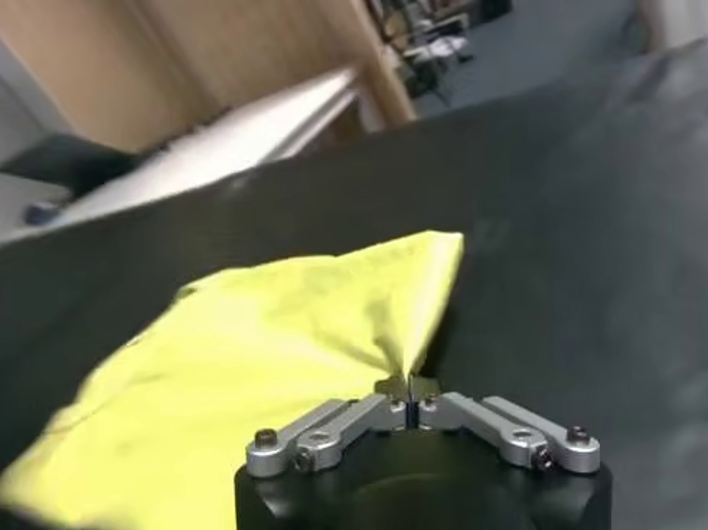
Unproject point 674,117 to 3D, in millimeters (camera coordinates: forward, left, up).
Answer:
(369, -261, 120)

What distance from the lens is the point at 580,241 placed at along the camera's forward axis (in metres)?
0.289

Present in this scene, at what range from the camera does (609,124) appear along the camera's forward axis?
1.309 ft

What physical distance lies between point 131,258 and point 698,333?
20.11 inches

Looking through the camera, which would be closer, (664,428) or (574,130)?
(664,428)

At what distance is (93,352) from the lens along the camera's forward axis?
1.290ft

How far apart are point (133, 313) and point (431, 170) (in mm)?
295

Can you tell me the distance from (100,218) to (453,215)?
1.765 ft

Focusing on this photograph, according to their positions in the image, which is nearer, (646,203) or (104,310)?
(646,203)

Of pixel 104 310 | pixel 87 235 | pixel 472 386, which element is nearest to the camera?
pixel 472 386

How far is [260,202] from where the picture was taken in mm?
530

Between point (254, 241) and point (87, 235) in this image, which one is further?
point (87, 235)

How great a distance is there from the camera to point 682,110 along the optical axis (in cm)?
37.4

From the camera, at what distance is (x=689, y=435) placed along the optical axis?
6.83 inches

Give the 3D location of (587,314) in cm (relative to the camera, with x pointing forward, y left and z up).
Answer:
(24.2, -12.3, -2.6)

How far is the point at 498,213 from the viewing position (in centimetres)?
34.7

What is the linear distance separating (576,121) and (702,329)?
27.2 centimetres

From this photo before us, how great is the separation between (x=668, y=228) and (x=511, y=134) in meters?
0.209

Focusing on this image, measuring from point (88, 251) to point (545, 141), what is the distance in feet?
1.735

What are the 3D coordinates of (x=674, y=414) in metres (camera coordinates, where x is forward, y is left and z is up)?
(0.183, -0.130, -0.061)

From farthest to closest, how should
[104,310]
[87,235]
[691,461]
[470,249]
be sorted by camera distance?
[87,235] > [104,310] > [470,249] > [691,461]

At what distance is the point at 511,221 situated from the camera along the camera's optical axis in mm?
333

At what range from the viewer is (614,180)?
0.329 meters
